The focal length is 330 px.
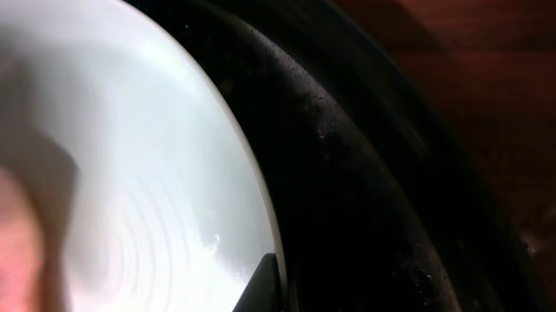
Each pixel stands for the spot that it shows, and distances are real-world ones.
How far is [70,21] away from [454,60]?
0.400ft

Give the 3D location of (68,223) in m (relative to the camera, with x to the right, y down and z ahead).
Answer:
(-0.080, 0.026, 0.126)

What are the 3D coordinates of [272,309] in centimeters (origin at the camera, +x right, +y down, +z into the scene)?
(-0.1, 3.1, 6.7)

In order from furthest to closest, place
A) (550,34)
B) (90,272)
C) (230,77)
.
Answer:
(90,272), (230,77), (550,34)

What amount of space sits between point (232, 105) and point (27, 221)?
9.8 centimetres

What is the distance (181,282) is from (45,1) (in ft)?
0.351

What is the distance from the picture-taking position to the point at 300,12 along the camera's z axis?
86 mm

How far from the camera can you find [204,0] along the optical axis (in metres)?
0.099

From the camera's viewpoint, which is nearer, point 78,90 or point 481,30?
point 481,30

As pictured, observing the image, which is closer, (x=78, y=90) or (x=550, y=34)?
(x=550, y=34)

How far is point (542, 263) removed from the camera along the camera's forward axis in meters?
0.079

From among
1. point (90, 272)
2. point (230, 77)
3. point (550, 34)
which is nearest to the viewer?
point (550, 34)

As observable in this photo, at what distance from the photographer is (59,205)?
0.127 m

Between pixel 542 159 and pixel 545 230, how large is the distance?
0.017 metres

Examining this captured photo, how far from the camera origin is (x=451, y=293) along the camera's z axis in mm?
83

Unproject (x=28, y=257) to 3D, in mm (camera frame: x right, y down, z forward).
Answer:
(-96, 39, 127)

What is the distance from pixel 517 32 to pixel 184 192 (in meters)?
0.099

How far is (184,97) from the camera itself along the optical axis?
102mm

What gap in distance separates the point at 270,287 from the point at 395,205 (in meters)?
0.039

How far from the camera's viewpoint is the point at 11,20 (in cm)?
12.2

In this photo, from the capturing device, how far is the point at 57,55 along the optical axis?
120 mm

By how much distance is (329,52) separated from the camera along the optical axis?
0.279 ft

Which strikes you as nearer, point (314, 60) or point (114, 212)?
point (314, 60)
